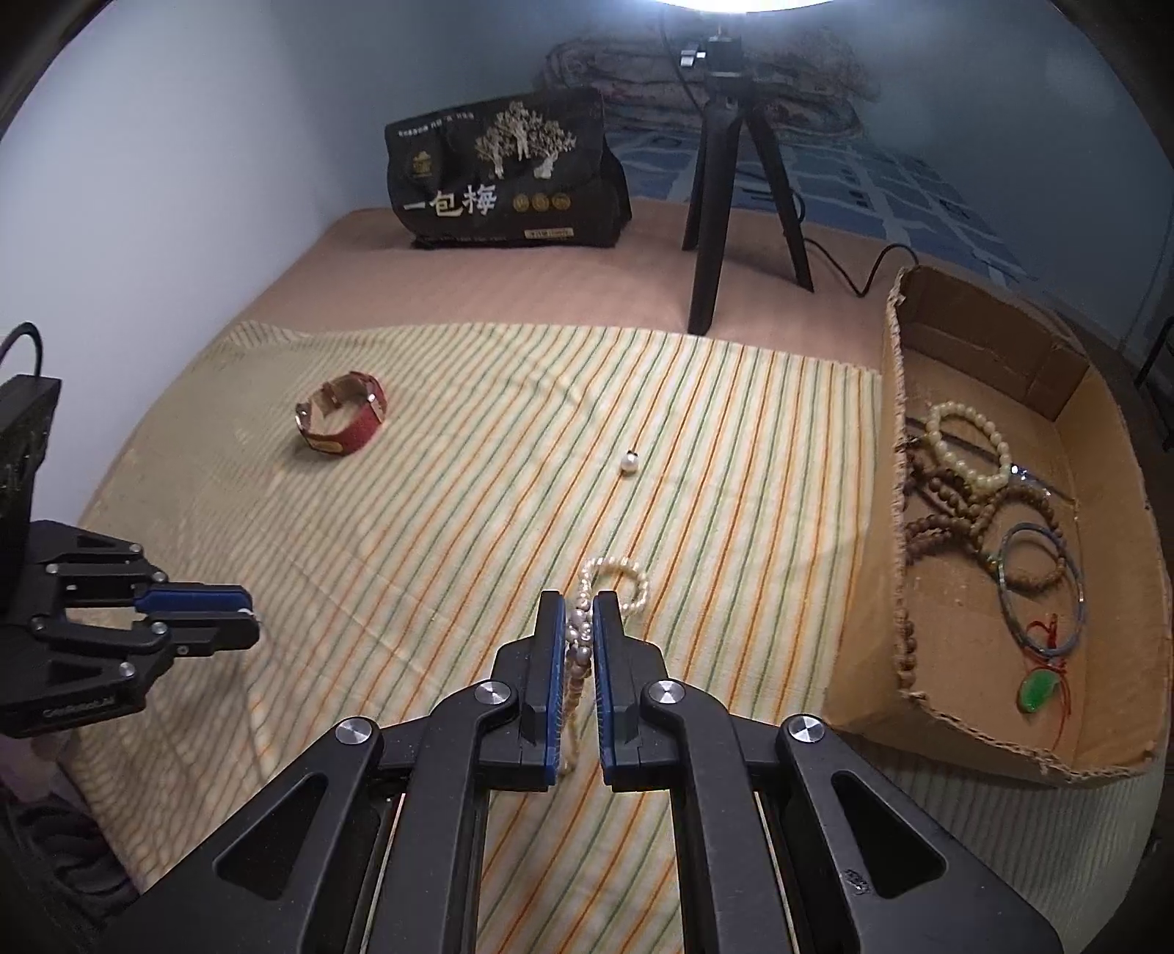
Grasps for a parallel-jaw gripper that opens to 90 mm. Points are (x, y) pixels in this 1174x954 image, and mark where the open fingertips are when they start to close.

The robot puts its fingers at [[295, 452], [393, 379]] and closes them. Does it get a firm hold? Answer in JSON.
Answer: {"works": true}

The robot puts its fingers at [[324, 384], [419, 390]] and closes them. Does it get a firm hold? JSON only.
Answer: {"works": false, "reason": "slips"}

